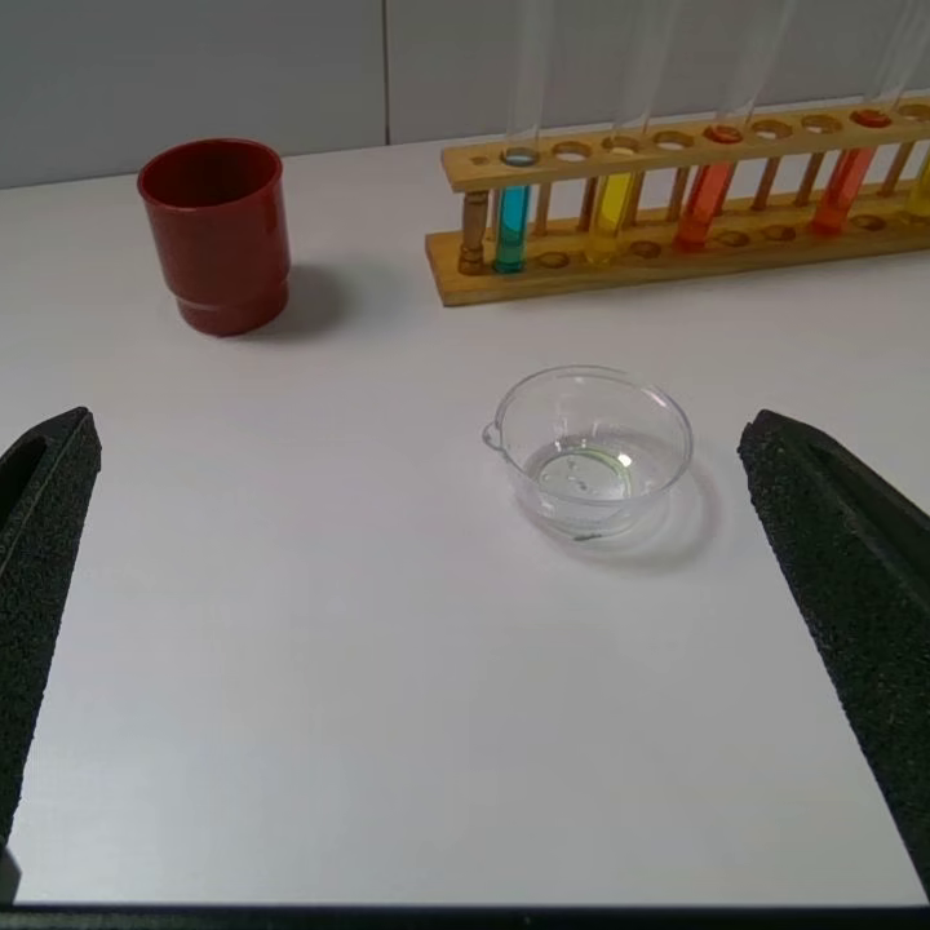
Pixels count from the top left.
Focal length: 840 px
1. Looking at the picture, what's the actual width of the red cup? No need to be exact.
0.07 m
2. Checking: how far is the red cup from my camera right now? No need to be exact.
0.51 m
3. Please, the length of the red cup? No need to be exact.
0.12 m
